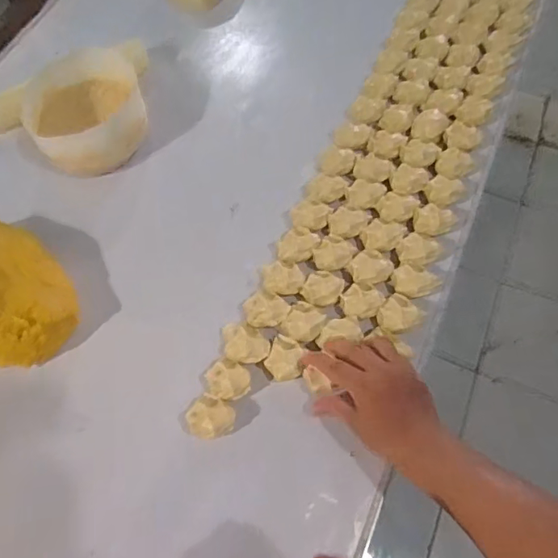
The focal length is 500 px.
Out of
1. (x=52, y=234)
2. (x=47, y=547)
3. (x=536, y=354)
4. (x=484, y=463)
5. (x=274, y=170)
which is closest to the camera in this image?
(x=484, y=463)

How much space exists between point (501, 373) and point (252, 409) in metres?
1.068

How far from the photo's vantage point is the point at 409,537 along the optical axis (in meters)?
1.242

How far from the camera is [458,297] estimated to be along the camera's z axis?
1.442m

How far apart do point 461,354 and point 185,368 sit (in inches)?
41.28

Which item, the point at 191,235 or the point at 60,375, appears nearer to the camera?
the point at 60,375

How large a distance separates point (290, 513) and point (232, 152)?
1.625 ft

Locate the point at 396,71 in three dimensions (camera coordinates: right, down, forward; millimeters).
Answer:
(178, -319, 802)

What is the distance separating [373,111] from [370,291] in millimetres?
285

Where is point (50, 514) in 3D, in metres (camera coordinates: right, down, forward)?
(-0.251, 0.258, 0.528)

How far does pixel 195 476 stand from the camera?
1.778 feet

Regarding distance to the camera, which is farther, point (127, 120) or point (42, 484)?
point (127, 120)

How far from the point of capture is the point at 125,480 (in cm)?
53.7

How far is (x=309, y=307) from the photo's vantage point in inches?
24.30

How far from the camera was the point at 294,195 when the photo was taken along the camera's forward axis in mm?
751

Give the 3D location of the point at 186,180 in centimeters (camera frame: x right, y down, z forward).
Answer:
(-13.7, -14.1, 72.3)

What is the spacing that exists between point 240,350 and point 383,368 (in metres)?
0.164

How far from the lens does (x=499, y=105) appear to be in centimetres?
79.5

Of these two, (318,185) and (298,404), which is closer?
(298,404)

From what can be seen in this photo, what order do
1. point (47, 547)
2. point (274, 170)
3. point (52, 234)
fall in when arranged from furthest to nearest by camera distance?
point (274, 170), point (52, 234), point (47, 547)

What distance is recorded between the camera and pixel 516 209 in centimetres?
175.3

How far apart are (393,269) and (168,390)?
31.4 centimetres

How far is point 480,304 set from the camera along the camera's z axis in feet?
4.788
